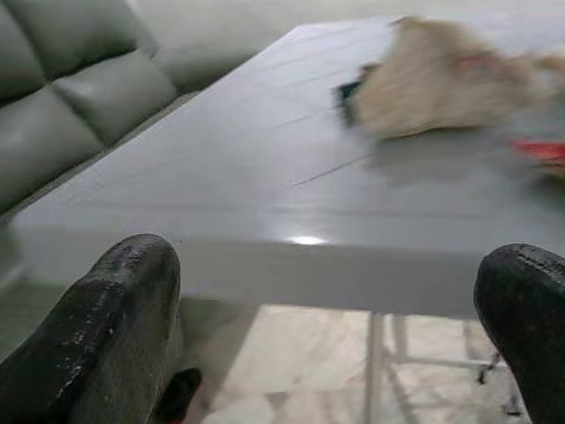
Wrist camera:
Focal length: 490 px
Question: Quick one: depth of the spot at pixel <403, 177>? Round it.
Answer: 29 centimeters.

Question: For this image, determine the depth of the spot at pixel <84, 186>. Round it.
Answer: 35 centimeters.

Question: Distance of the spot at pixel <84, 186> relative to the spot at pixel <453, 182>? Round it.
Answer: 25 centimeters.

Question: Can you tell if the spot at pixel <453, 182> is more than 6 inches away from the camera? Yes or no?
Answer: Yes.

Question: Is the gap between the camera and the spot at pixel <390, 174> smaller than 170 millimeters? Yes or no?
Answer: No.

